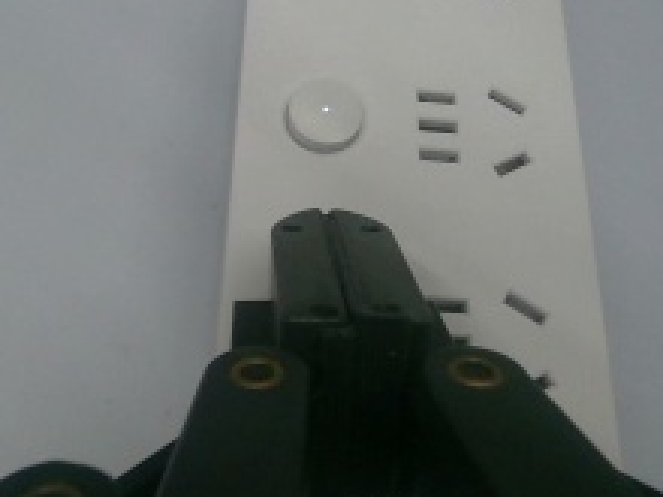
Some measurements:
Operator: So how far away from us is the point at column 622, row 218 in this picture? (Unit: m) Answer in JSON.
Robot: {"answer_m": 0.163}
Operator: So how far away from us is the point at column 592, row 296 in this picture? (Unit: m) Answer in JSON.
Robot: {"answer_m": 0.117}
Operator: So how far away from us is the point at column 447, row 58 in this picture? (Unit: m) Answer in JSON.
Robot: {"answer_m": 0.129}
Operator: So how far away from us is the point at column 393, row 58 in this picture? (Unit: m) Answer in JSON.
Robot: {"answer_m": 0.128}
